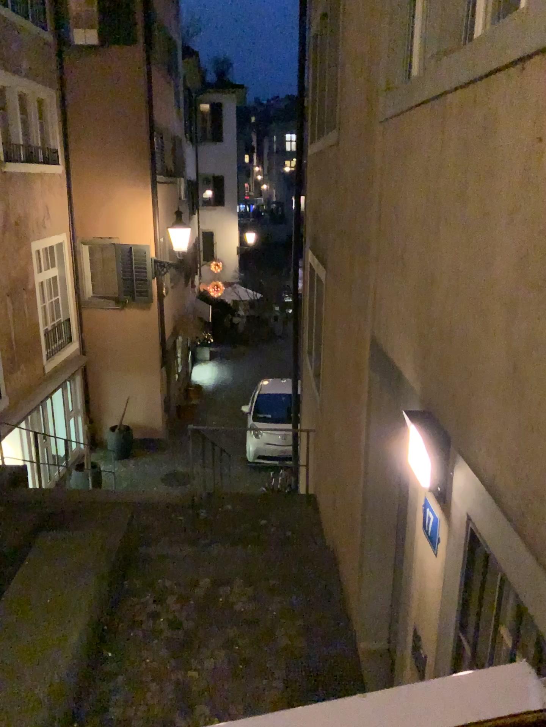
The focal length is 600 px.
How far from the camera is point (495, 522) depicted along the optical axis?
1691mm

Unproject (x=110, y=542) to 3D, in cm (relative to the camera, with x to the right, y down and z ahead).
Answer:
(-126, 147, 471)

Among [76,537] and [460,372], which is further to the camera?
[76,537]

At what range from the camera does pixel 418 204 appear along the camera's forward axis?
256cm

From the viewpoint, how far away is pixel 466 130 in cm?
193

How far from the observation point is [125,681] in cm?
391

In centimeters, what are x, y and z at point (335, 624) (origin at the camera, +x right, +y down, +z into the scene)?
(47, 199, 444)

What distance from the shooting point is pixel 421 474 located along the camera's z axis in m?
2.32

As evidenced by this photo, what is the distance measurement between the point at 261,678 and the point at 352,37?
4.21 meters

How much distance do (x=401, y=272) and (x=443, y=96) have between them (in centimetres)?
89

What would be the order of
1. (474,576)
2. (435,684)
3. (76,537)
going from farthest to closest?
(76,537)
(474,576)
(435,684)

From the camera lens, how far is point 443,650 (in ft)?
7.13

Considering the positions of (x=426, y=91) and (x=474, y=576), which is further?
(x=426, y=91)

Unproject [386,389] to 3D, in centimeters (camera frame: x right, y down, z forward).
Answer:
(62, 18, 325)

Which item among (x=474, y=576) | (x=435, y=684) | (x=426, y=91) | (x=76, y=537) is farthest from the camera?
(x=76, y=537)

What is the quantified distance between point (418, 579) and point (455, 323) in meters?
1.18

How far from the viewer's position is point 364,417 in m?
3.83

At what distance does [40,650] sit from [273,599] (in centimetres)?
194

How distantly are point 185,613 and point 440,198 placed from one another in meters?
3.69

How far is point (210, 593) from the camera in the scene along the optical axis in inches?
189

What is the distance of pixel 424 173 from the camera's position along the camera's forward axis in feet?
8.07

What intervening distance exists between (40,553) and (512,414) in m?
3.65
